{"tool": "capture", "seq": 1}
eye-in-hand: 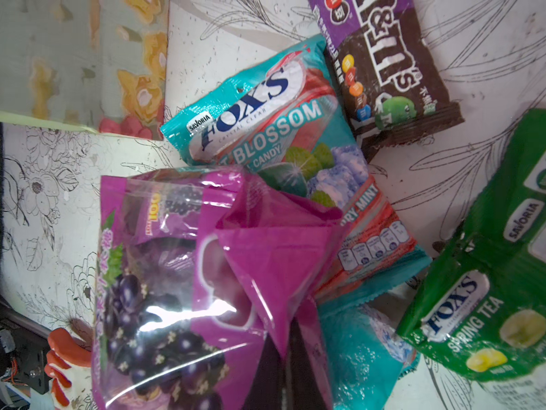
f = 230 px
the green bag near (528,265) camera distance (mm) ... 102
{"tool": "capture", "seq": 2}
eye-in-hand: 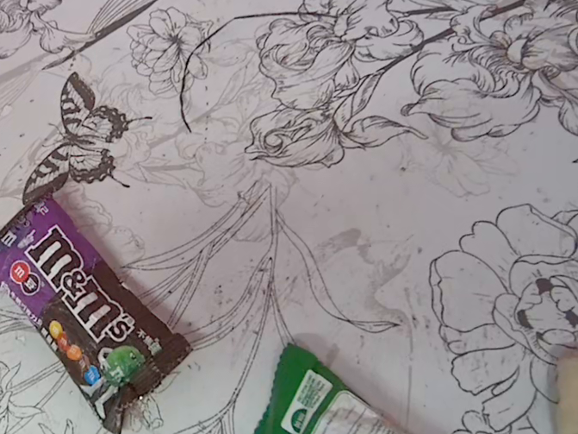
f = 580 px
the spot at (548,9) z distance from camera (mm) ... 399
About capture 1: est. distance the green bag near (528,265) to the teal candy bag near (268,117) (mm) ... 148
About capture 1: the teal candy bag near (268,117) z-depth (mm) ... 142
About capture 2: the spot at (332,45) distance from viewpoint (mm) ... 384
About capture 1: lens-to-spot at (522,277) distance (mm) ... 102
